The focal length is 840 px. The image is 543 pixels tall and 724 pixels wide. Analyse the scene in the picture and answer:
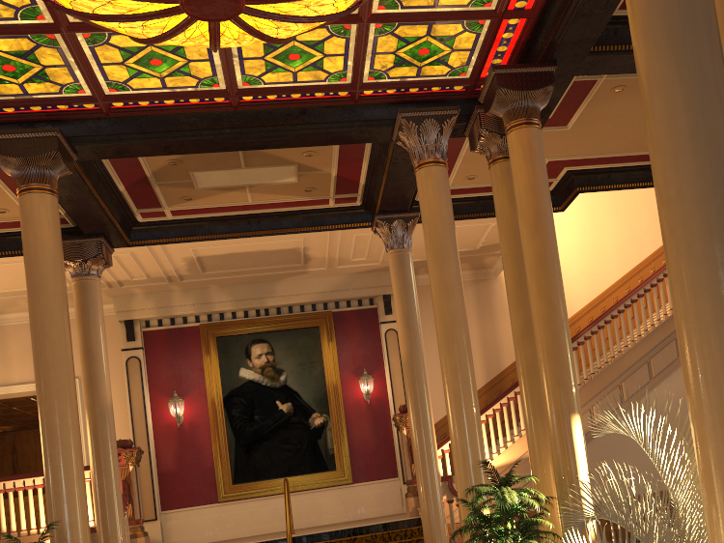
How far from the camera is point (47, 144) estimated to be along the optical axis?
890 cm

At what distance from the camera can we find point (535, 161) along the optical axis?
843 centimetres

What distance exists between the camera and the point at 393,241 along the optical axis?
1234 cm

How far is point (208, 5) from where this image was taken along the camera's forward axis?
21.6 feet

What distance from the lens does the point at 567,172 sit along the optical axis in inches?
486

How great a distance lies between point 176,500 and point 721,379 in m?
14.3

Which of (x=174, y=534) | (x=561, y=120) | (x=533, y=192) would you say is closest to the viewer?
(x=533, y=192)

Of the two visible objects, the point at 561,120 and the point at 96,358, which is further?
the point at 96,358

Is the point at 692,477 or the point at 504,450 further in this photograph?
the point at 504,450

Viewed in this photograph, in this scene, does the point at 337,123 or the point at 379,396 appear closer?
the point at 337,123

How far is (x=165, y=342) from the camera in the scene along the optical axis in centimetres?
1671

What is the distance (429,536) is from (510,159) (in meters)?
5.48

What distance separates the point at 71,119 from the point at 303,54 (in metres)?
2.51

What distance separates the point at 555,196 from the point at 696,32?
9.88 meters

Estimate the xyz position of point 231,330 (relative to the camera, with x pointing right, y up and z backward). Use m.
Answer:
(-2.50, -1.18, -16.79)

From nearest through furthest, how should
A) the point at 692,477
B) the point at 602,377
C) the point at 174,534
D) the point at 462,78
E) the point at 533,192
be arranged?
the point at 692,477, the point at 533,192, the point at 462,78, the point at 602,377, the point at 174,534

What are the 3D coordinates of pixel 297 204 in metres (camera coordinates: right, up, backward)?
(-0.90, 0.91, -12.51)

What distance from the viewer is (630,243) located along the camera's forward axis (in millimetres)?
18119

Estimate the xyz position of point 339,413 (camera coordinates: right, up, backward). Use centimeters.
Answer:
(-43, -276, -1647)

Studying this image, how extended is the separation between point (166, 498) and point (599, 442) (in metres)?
8.15

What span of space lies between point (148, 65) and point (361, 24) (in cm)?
203

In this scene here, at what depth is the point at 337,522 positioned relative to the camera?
15.9m

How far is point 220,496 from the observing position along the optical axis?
15.9 metres
